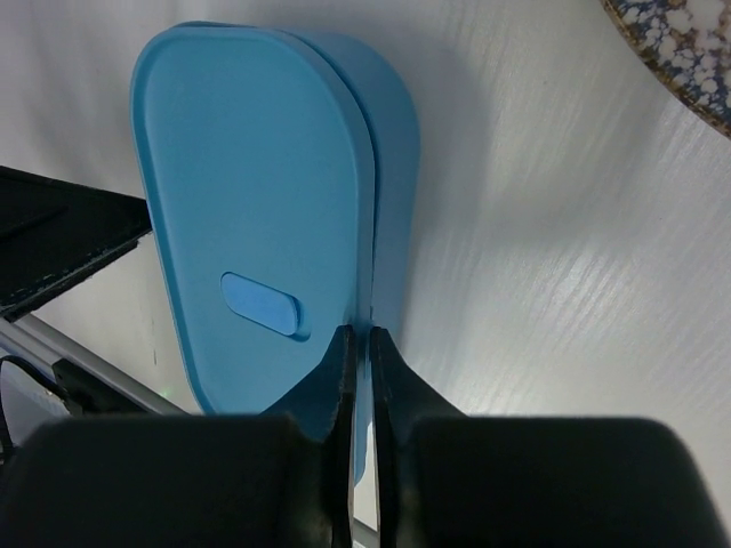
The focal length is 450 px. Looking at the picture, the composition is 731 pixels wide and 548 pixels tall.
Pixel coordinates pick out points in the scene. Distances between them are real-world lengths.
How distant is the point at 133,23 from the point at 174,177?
0.10 metres

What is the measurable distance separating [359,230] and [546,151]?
7.1cm

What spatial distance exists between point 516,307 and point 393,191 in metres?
0.07

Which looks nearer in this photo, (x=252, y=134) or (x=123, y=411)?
(x=252, y=134)

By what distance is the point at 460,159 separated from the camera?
16.2cm

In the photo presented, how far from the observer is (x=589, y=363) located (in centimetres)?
17.5

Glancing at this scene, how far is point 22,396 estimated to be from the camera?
50.0cm

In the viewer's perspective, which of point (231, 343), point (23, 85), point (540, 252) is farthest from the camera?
point (23, 85)

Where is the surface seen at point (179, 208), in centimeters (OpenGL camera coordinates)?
(-7.2, 2.7, -16.8)

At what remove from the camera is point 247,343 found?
181 mm

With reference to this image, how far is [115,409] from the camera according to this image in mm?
380

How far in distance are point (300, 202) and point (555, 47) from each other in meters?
0.09

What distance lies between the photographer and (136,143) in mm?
160

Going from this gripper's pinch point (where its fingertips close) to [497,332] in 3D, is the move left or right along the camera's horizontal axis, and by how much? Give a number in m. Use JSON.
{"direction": "right", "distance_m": 0.055}

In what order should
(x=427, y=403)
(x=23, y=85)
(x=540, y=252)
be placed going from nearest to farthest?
1. (x=427, y=403)
2. (x=540, y=252)
3. (x=23, y=85)

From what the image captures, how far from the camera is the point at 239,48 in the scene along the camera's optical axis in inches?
5.00

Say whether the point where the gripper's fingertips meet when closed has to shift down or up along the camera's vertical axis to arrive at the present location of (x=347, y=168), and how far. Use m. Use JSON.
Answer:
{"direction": "up", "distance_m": 0.050}

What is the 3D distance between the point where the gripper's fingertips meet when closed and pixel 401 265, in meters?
0.03

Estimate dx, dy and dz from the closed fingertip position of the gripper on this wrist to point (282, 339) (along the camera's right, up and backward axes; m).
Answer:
(-0.031, -0.004, -0.019)

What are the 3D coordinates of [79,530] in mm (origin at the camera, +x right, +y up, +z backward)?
(-19, -16, -29)

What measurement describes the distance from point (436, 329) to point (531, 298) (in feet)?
0.15

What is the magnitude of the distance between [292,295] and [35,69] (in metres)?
0.22

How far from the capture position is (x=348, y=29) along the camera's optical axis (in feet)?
0.52

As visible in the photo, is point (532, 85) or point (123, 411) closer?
point (532, 85)

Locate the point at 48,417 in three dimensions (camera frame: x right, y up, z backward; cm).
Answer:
(-35.7, -15.4, -49.1)

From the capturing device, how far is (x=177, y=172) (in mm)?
161
